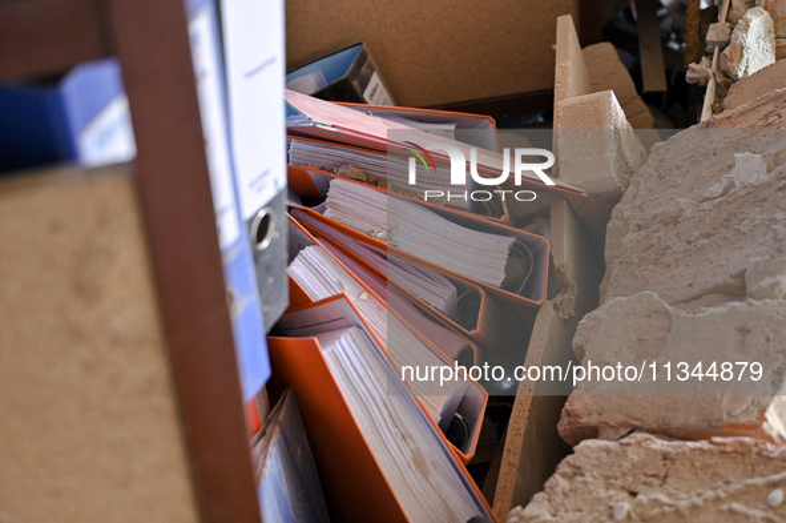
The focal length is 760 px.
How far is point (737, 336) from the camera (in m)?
0.531
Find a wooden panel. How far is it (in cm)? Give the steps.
Pixel: (549, 350)
Opposite edges: (504, 518), (571, 209)
Span in pixels = sqrt((571 - 504)^2 + (518 - 209)^2) = 316 px
Physical span ≈ 28.2 cm
Depth = focal length * physical span / span in pixels = 760 * 28.2 / 316 = 67.8 cm
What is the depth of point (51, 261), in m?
0.350
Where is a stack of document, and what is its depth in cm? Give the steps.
Pixel: (419, 232)
Opposite edges: (327, 193), (504, 266)
Span in pixels = sqrt((504 - 327)^2 + (266 - 193)^2) = 191 px
Physical span ≈ 18.3 cm
Depth = focal length * physical span / span in pixels = 760 * 18.3 / 191 = 72.8 cm
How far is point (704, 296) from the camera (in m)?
0.588
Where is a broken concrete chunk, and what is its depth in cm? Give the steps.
Pixel: (596, 155)
Opposite edges: (591, 95), (601, 237)
Span in pixels = sqrt((601 - 591)^2 + (237 - 95)^2) = 142 px
Physical span ≈ 14.3 cm
Depth = focal length * physical span / span in pixels = 760 * 14.3 / 142 = 76.5 cm
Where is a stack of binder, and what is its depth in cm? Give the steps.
Pixel: (396, 308)
Opposite edges: (389, 108), (404, 519)
Span in pixels = sqrt((404 - 389)^2 + (519 - 108)^2) = 411 px
Physical span ≈ 38.3 cm
Depth = focal length * physical span / span in pixels = 760 * 38.3 / 411 = 70.8 cm
